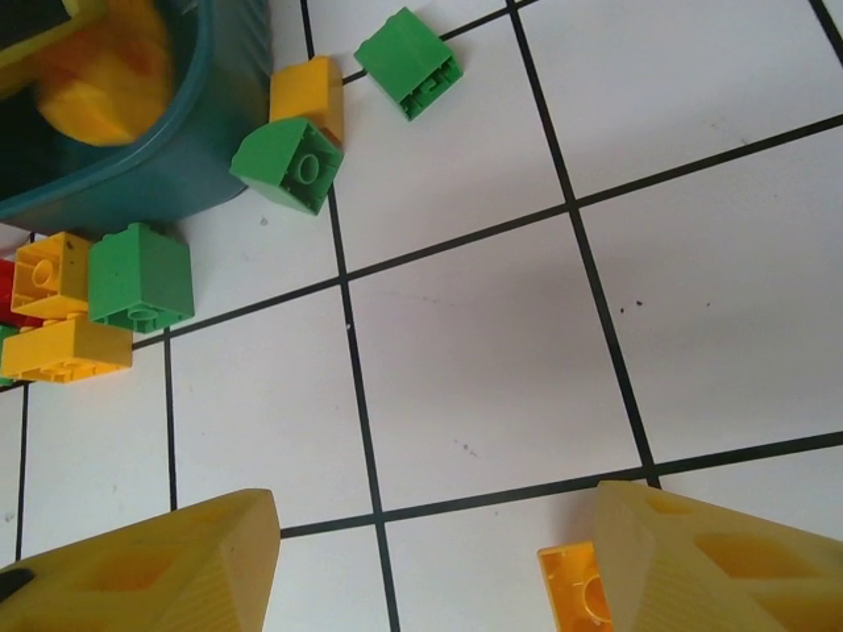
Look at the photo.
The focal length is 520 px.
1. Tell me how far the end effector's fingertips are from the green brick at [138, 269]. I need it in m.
0.195 meters
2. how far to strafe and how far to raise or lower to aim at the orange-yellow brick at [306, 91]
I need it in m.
0.055 meters left and 0.061 meters up
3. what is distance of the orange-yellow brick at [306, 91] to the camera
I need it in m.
0.236 meters
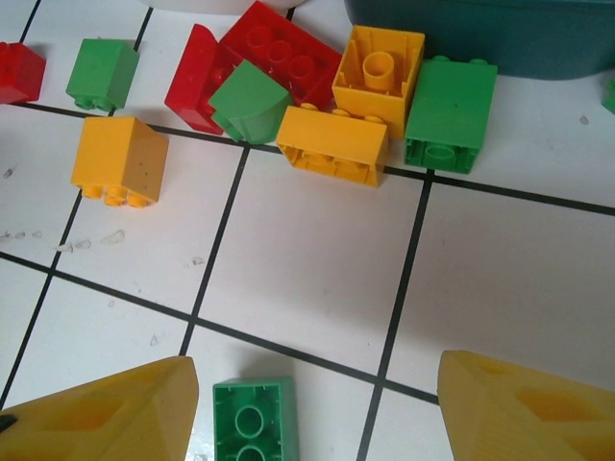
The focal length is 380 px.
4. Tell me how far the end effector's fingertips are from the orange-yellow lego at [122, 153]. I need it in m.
0.158 meters
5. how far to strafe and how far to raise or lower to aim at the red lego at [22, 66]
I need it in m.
0.190 meters left and 0.061 meters up
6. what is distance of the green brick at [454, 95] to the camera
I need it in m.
0.160 meters
